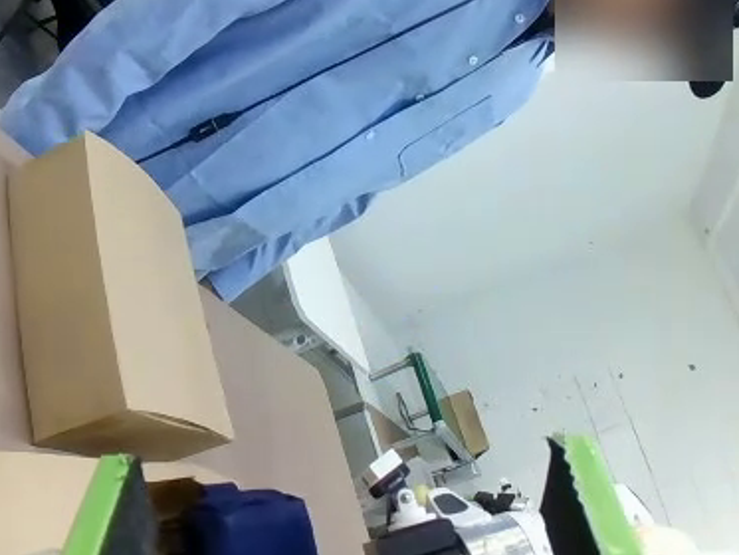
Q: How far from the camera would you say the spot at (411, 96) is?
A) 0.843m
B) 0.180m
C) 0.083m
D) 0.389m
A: A
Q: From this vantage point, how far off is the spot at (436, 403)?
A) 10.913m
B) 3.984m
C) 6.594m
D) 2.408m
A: D
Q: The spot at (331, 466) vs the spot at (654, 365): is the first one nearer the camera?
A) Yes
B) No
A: A
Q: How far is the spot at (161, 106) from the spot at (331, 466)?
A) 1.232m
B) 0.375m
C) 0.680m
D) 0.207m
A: C
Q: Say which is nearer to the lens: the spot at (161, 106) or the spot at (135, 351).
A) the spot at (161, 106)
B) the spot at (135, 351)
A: B
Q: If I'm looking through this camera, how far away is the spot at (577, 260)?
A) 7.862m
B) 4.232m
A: B
